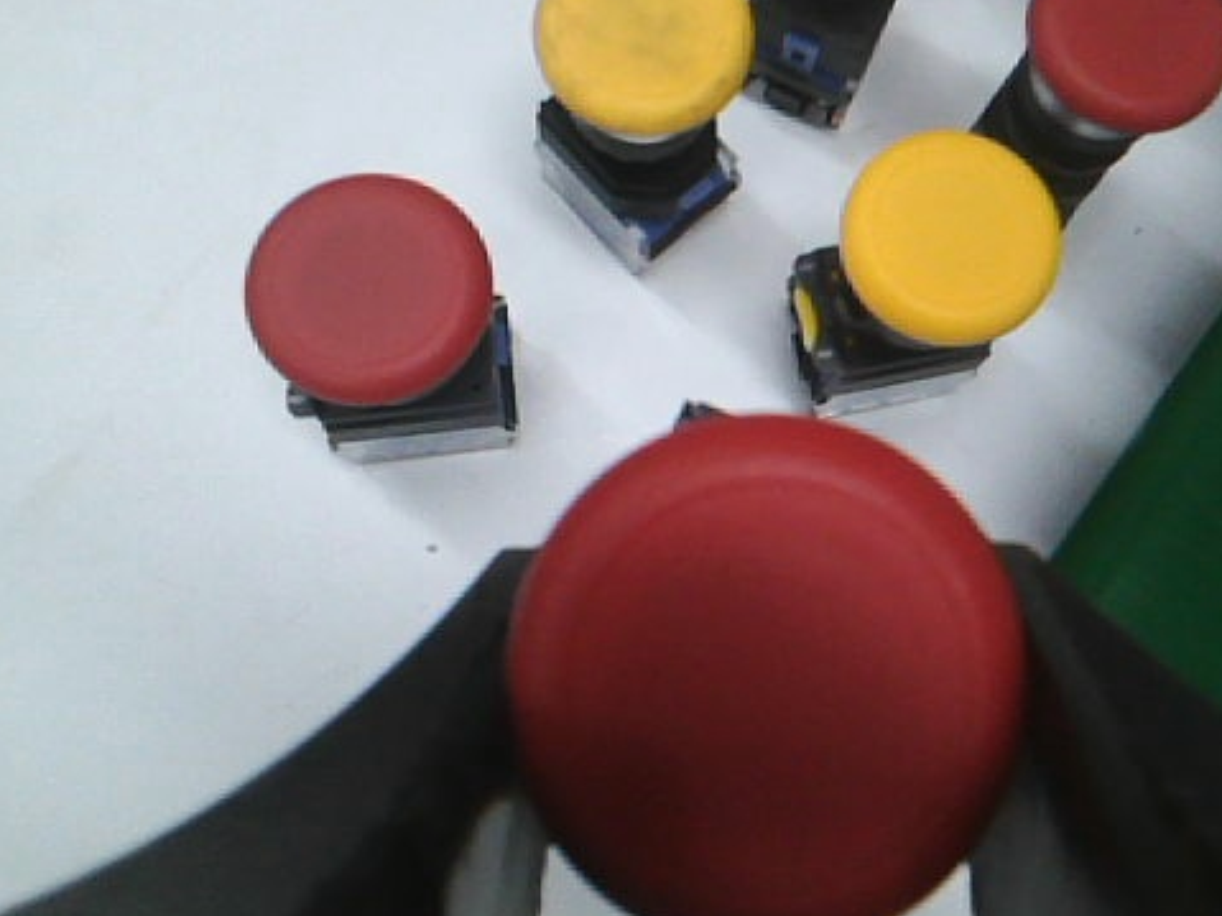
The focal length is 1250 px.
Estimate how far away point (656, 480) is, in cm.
9.6
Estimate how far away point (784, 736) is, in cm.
9.2
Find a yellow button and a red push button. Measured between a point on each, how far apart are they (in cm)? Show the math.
Yellow button: at (644, 34), depth ≈ 21.9 cm
Red push button: at (1126, 16), depth ≈ 22.9 cm
Offset in the image plane ≈ 8.7 cm
Depth offset = 22.9 - 21.9 = 1.0 cm
Total distance = sqrt(offset in the image plane^2 + depth offset^2) = sqrt(8.7^2 + 1.0^2) = 8.8 cm
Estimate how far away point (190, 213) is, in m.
0.28
